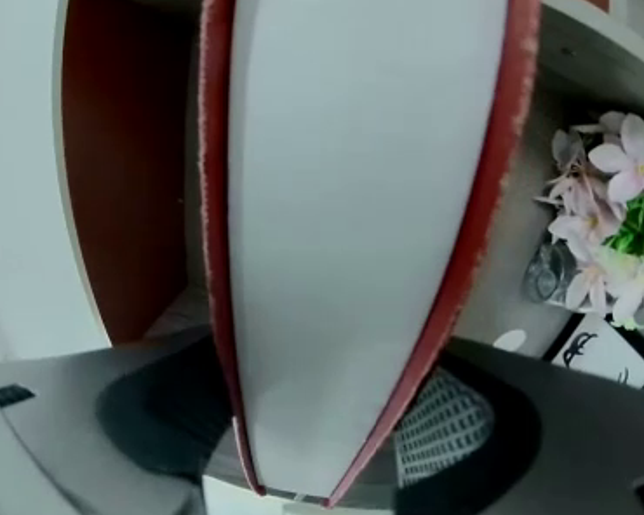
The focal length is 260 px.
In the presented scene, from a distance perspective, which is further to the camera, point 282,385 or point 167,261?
point 167,261

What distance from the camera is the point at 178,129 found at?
205 millimetres

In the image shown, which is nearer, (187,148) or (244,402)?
(244,402)

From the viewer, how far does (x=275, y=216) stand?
0.051 m

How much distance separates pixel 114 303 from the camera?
18.9 centimetres

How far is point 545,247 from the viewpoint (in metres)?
0.217

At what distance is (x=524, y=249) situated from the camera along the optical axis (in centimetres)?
24.4

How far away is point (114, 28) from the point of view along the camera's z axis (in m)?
0.097

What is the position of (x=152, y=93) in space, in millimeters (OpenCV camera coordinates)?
(-137, -122, 157)

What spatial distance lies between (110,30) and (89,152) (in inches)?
3.16

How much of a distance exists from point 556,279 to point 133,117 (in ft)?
1.275

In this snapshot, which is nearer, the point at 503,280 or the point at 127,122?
the point at 127,122

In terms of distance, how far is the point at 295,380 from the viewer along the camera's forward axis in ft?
0.256

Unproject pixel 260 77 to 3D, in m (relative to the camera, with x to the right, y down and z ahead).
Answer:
(-0.011, -0.031, 0.037)

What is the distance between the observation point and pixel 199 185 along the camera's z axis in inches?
9.51

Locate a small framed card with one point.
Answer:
[618,354]

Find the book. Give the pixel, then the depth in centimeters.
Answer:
(364, 143), 4.2 centimeters

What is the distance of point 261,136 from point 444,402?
8.3 centimetres

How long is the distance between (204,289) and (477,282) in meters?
0.314
